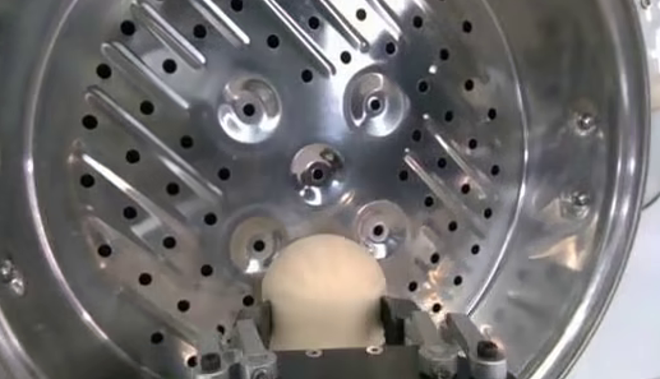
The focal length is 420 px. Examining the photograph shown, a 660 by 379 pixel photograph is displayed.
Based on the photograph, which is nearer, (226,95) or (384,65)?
(226,95)

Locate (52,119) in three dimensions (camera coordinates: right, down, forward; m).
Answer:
(-0.124, -0.031, 0.183)

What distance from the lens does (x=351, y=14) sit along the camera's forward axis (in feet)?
0.769

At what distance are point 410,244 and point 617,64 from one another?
138 millimetres

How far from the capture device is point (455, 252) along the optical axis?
0.272 m

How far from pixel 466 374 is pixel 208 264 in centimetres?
13.9

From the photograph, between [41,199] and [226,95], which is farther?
[226,95]

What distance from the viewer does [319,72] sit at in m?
0.231

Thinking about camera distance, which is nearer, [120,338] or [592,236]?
[120,338]

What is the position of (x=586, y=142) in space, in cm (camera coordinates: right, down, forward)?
(13.9, -2.5, 23.8)

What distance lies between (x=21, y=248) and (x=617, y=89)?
28.2 cm

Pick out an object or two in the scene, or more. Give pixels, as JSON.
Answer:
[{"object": "bun", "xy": [323, 289]}]

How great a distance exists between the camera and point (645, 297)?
52.6 cm

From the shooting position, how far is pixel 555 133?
0.257 m

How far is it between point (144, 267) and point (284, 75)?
12.3cm

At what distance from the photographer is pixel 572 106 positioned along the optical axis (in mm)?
243

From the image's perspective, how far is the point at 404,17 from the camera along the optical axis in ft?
0.802

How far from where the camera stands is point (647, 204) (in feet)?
1.659
